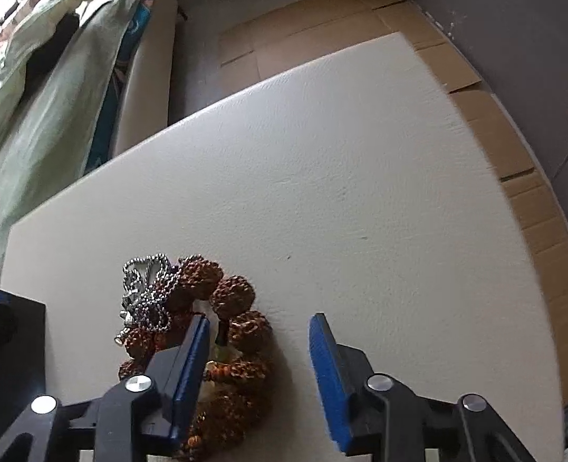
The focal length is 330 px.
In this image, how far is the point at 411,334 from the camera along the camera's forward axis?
11.8 centimetres

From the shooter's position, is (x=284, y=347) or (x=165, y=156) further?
(x=165, y=156)

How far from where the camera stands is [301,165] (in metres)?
0.17

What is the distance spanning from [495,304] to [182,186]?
0.601ft

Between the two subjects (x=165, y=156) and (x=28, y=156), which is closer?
(x=165, y=156)

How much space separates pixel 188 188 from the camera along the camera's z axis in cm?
19.5

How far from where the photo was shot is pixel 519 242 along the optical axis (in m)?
0.11

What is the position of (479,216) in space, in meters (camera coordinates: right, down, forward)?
(0.085, -0.007, 0.123)

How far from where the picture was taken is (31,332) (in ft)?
0.62

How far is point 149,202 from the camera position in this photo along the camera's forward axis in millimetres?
204

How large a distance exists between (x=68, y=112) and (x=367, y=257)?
1.786ft

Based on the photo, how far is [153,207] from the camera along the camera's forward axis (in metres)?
0.20

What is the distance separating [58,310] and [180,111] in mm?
900

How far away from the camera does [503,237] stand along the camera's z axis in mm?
115

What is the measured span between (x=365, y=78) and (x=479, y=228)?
0.11 metres

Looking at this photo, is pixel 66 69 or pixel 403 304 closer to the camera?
pixel 403 304

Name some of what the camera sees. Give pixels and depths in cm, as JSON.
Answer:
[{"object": "white table", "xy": [362, 199], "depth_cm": 14.9}]

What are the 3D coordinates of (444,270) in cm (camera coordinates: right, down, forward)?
(6.7, 1.6, 12.2)
